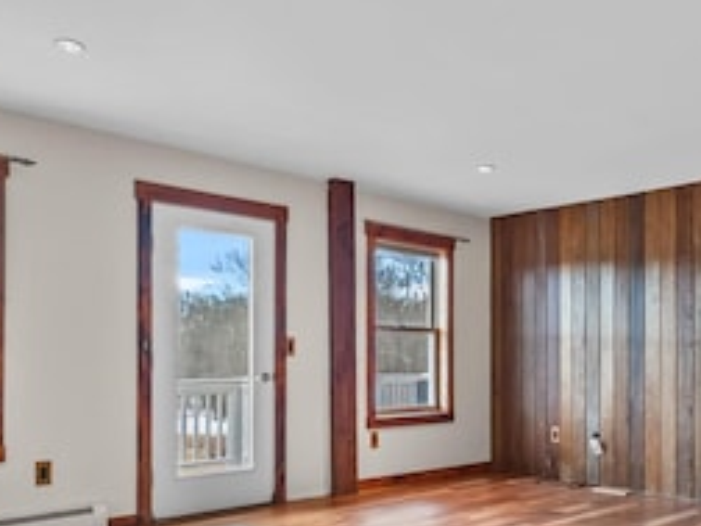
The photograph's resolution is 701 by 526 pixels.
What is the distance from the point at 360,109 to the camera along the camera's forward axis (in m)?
4.30

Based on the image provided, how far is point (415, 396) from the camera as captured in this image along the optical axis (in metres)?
6.69

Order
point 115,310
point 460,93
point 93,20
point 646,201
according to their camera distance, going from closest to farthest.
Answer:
point 93,20, point 460,93, point 115,310, point 646,201

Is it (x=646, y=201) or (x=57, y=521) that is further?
(x=646, y=201)

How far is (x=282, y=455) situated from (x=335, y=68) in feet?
9.60

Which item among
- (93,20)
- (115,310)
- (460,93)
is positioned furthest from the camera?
(115,310)

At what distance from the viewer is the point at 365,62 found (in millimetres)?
3613

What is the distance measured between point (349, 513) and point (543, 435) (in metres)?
2.34

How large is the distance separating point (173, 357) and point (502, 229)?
353cm

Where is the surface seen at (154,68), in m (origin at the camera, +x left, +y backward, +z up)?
(0.90, -3.75, 0.89)

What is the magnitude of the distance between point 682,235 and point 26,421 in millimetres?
4741

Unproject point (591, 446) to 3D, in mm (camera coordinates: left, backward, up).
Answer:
(-2046, -6135, -1563)

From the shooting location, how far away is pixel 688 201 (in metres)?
5.73

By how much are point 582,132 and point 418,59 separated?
1.50m

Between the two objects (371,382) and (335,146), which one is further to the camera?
(371,382)

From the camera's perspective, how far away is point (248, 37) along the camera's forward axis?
11.0 ft

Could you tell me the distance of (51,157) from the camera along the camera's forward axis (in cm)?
462

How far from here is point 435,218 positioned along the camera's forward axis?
6793 mm

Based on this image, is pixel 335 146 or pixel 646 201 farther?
pixel 646 201

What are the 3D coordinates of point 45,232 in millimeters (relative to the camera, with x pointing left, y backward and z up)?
(1733, -4542, 149)

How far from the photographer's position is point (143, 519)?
470 centimetres

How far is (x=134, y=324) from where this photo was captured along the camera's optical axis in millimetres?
4813

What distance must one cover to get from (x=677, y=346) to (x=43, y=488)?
452 cm
